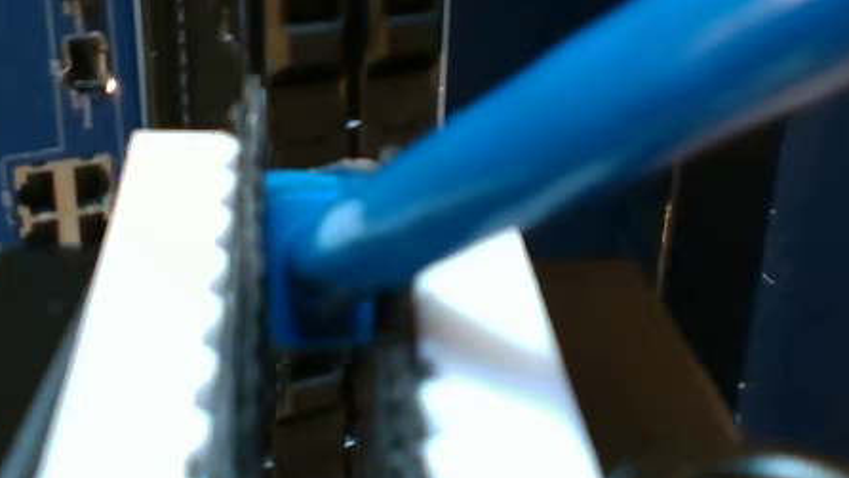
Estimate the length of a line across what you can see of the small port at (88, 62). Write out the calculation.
Physical size ~ 1.6 cm
Opposite edges: (88, 33), (88, 92)
Size in the image = 92 - 33 = 59 px
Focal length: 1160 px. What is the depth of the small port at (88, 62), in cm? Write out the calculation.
Distance = focal length * physical size / size in the image = 1160 * 1.6 / 59 = 31.5 cm
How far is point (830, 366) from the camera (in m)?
0.429
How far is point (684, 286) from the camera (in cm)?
42.0
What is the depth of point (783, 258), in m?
0.405
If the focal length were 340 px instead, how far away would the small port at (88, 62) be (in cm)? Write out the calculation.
Distance = focal length * physical size / size in the image = 340 * 1.6 / 59 = 9.2 cm
